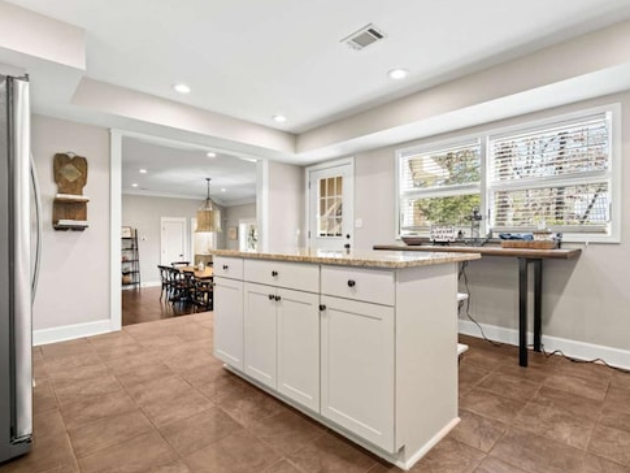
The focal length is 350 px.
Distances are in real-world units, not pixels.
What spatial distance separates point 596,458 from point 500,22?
2635 millimetres

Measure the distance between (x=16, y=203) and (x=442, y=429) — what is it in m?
2.36

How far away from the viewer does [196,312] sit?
5533 mm

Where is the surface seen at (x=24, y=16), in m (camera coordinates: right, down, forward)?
(-1.90, -1.45, 2.48)

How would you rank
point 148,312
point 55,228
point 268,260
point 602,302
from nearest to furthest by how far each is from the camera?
point 268,260 < point 602,302 < point 55,228 < point 148,312

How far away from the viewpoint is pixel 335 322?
176cm

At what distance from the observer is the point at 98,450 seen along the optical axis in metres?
1.84

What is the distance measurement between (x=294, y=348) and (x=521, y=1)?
8.33ft

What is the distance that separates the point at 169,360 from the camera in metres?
3.10

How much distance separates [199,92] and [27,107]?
2.09 metres

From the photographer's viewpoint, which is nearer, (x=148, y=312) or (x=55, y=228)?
(x=55, y=228)

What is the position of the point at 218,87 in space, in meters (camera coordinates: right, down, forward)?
(-0.93, -1.48, 3.56)

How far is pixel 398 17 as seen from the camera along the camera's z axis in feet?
7.56

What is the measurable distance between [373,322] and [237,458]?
93 cm

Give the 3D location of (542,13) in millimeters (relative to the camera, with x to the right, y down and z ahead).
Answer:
(1499, -1465, 2146)

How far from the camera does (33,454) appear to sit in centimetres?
182

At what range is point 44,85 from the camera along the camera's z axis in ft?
9.73

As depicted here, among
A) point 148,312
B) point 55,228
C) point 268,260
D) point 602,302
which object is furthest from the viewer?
point 148,312

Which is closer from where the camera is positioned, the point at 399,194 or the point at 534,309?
the point at 534,309

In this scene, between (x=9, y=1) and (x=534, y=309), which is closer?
(x=9, y=1)

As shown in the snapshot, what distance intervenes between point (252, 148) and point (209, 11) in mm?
2454

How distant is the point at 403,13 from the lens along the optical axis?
2.26m

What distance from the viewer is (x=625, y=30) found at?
2.14 meters
